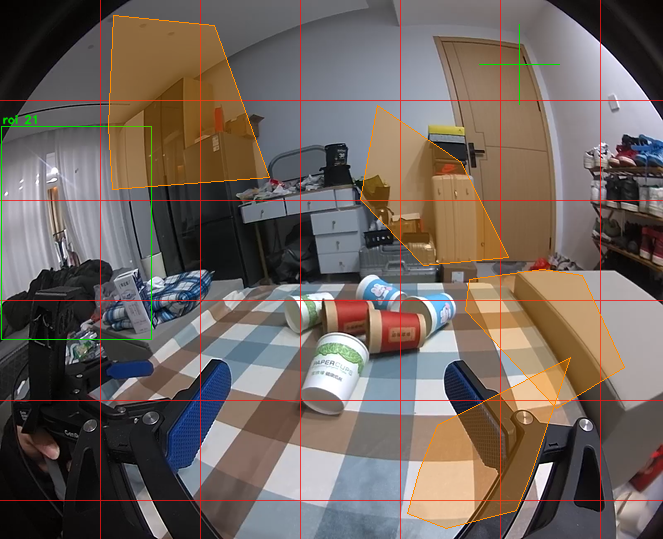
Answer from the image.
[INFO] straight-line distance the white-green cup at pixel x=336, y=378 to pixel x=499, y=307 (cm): 37.2
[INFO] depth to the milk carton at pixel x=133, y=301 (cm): 39.3
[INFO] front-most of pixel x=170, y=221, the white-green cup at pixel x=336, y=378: white-green cup at pixel x=336, y=378
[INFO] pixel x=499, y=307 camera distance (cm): 43.8
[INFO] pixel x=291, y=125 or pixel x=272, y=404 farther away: pixel x=291, y=125
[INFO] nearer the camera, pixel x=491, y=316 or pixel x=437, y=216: pixel x=491, y=316
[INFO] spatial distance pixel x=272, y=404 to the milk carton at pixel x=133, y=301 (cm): 36.5
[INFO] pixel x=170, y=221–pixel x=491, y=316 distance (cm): 278.0
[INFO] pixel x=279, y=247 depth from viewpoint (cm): 230.0
